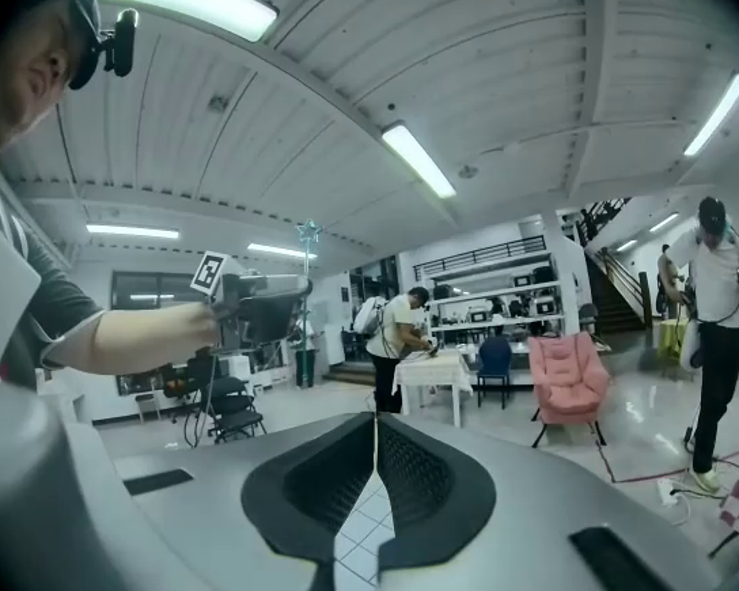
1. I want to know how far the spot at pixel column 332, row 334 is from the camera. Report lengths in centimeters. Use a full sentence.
The spot at pixel column 332, row 334 sits 533.5 cm from the camera.
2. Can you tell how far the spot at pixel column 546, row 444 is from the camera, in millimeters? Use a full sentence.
The range from the camera to the spot at pixel column 546, row 444 is 1109 mm.
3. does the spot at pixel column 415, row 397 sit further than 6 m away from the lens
No
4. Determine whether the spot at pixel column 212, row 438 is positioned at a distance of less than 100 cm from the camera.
No
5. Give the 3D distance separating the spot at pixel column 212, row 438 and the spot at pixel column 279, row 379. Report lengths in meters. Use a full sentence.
The distance from the spot at pixel column 212, row 438 to the spot at pixel column 279, row 379 is 2.535 m.
